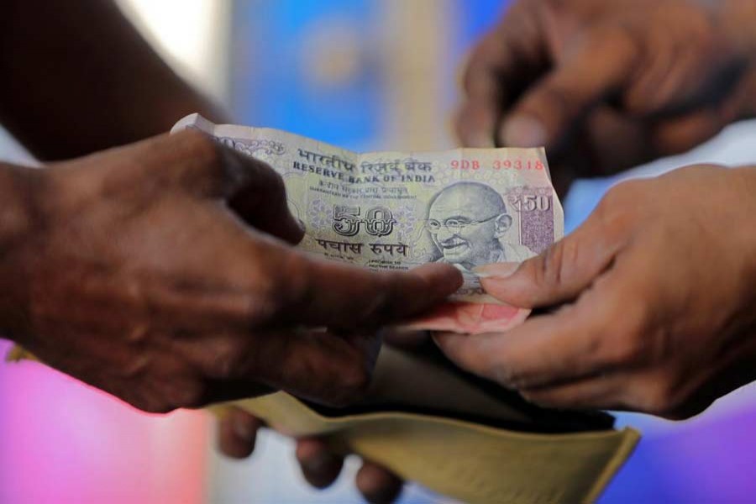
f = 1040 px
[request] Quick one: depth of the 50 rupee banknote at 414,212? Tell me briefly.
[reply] In this image, the depth of the 50 rupee banknote at 414,212 is roughly 39.3 cm.
